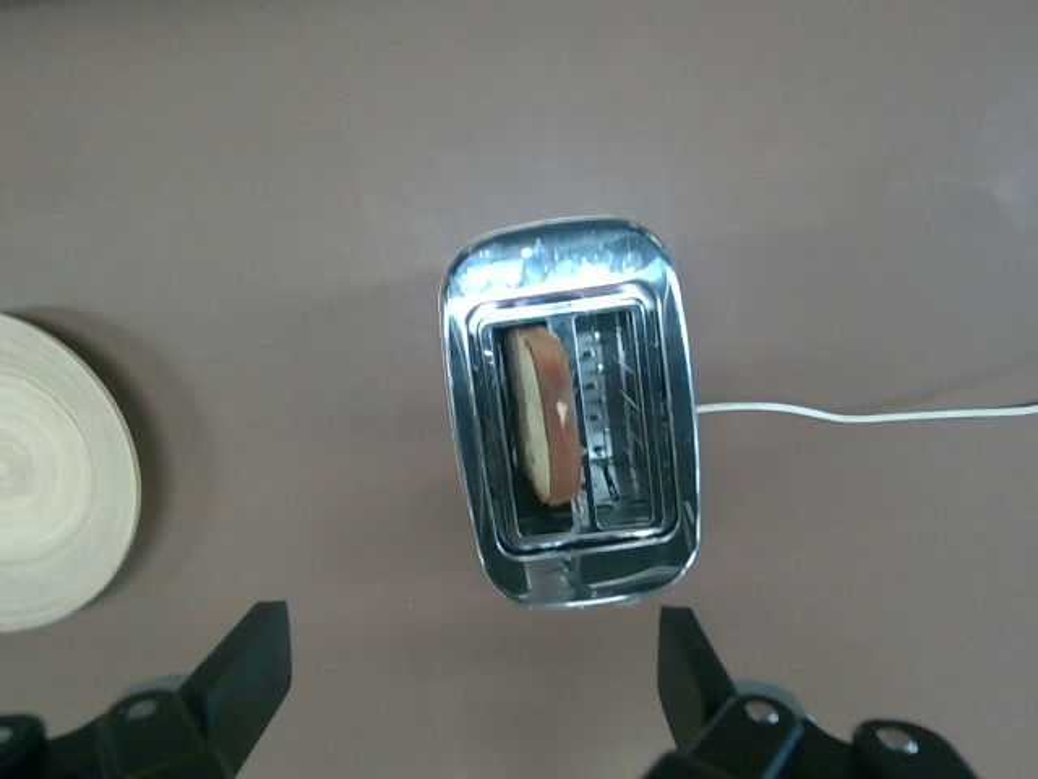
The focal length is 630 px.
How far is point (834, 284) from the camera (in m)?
0.561
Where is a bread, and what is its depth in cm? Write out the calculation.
Location: (542, 380)
Opposite edges: (535, 327), (556, 506)
Size in pixels = sqrt((556 - 535)**2 + (506 - 327)**2) = 180 px
Real size ~ 10.7 cm
Distance = focal length * real size / size in pixels = 630 * 10.7 / 180 = 37.5 cm
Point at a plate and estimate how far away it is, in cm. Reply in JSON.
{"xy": [70, 471], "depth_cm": 57.0}
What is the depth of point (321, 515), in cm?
60.0
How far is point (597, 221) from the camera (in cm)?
38.7
